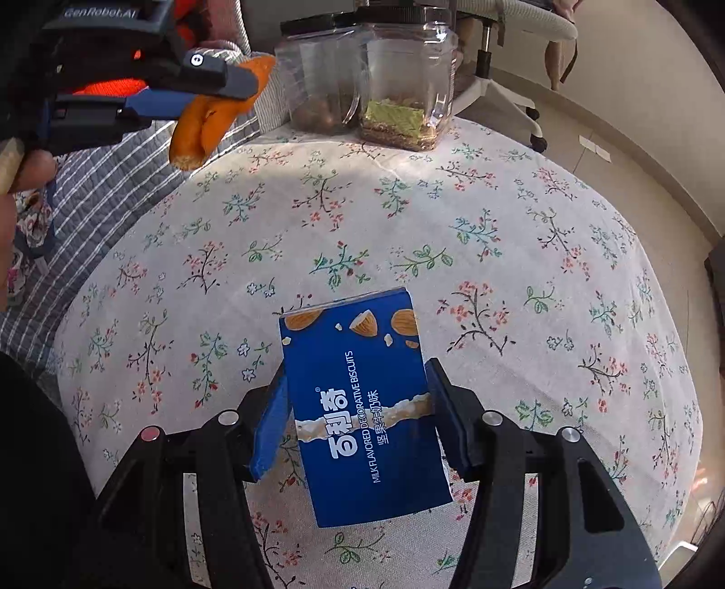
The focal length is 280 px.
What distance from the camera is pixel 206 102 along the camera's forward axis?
0.090m

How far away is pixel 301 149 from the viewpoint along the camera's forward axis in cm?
27.9

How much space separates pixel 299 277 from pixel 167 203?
0.218m

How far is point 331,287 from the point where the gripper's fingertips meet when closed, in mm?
76

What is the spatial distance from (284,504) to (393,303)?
0.127m

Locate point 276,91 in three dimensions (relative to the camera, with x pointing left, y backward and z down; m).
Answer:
(0.112, -0.278, -0.264)

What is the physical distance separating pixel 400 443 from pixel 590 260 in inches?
8.75

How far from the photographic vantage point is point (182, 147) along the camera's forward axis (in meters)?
0.093

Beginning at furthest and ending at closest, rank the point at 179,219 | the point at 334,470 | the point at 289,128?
1. the point at 289,128
2. the point at 179,219
3. the point at 334,470

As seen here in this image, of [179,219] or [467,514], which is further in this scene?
[179,219]

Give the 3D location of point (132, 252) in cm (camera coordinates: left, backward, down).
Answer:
(25.3, -22.7, -4.8)

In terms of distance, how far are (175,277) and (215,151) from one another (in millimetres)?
189

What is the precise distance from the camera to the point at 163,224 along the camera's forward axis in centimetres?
24.1

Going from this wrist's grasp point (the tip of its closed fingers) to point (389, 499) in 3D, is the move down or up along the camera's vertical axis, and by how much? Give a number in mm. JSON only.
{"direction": "down", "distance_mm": 42}

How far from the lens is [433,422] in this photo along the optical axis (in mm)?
96

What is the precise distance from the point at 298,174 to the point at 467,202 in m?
0.162

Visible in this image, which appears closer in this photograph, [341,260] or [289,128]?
[341,260]

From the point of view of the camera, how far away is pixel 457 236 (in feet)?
0.659

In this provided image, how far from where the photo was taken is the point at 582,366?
0.142 metres

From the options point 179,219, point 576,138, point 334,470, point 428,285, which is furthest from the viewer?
point 576,138

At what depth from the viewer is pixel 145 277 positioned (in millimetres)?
207

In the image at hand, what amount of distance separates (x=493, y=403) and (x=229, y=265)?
0.690 feet

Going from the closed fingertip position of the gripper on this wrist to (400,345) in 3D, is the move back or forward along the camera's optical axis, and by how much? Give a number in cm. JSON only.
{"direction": "back", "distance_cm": 2.3}

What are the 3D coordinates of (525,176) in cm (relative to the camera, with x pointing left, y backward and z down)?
(-17.1, -23.7, -12.5)

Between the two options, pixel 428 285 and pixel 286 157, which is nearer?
pixel 428 285

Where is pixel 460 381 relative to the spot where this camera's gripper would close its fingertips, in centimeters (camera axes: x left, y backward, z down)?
(-5.6, -2.1, 1.3)

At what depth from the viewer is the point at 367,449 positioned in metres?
0.093
